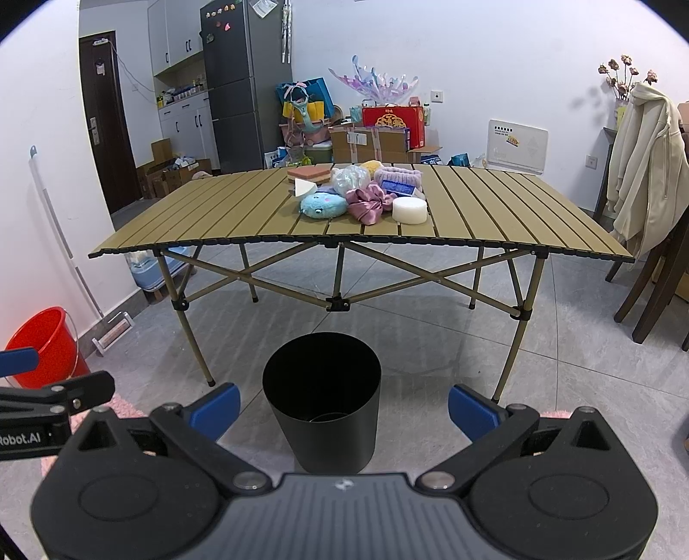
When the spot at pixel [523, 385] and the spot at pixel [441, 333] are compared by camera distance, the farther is the spot at pixel [441, 333].
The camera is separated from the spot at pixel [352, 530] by 4 cm.
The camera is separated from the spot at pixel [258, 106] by 200 cm.
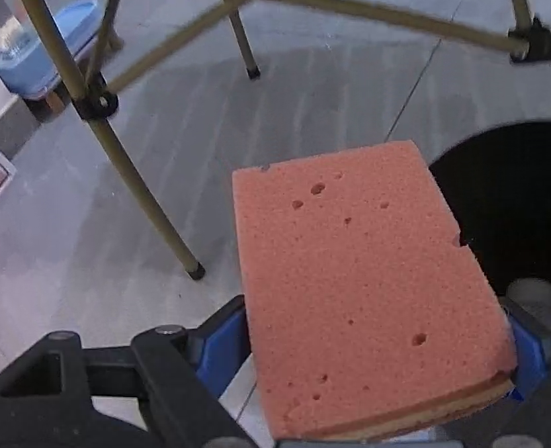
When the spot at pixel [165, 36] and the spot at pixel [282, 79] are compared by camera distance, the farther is the spot at pixel [165, 36].
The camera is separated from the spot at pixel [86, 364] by 9 cm.
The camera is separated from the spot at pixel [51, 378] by 9 cm.
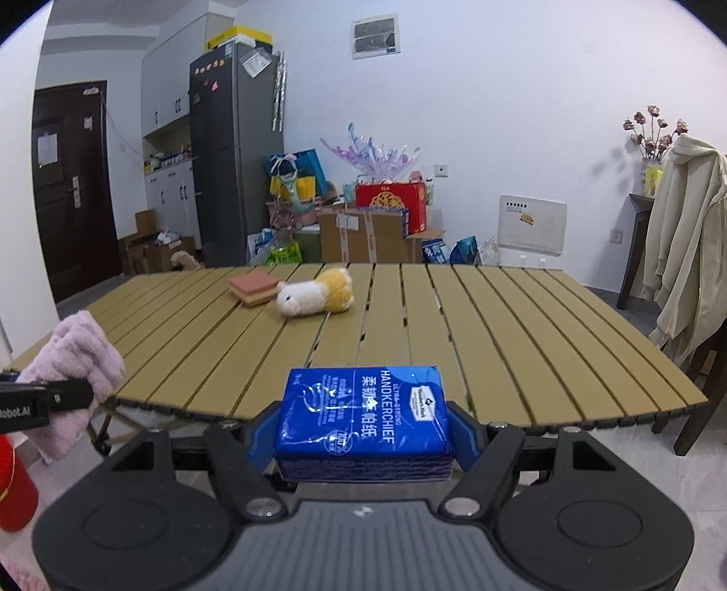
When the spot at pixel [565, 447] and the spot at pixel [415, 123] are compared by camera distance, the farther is the spot at pixel [415, 123].
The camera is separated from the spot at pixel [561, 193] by 169 cm.
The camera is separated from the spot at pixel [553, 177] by 168 cm.
